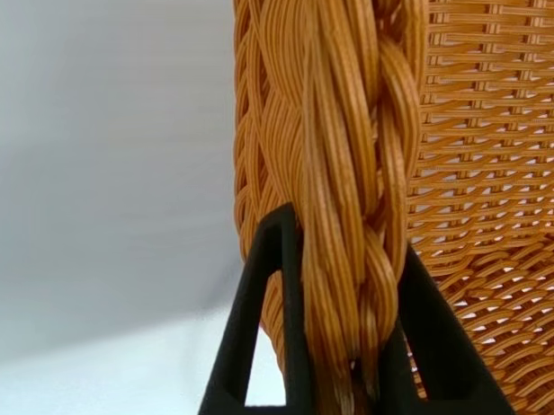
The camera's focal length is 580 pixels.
In camera coordinates, pixel <19, 12> has a depth of 20.5 cm.
Of pixel <48, 213> and pixel <214, 223>, the one farther from the camera is pixel <214, 223>.
Judging by eye, pixel <85, 1> is 21.4 cm from the camera.
The depth of pixel <8, 189> is 22.6 cm.
The distance from pixel <104, 168> to pixel <214, 223> is 6.1 cm.
